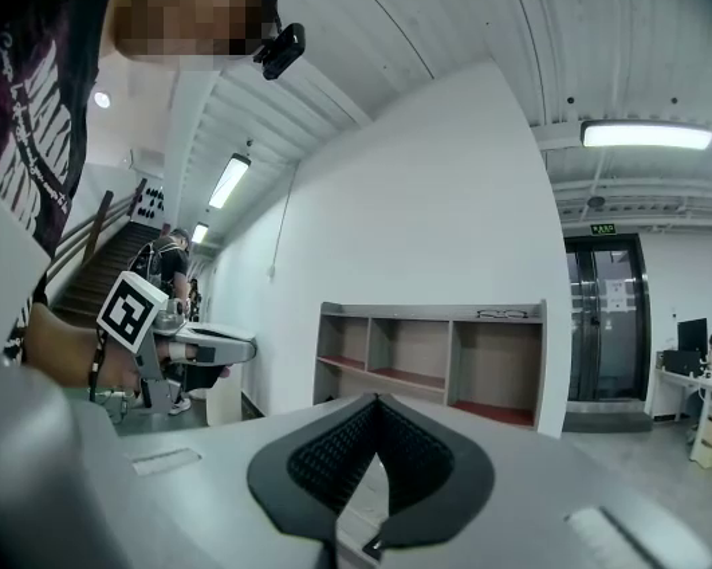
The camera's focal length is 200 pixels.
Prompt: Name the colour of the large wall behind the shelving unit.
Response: The wall is white.

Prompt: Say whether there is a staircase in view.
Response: Yes, there is a staircase on the left.

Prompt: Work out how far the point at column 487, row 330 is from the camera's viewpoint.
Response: 22 inches

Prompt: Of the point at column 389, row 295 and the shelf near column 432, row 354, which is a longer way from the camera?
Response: The point at column 389, row 295

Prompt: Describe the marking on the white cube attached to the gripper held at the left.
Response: A black-and-white square fiducial marker

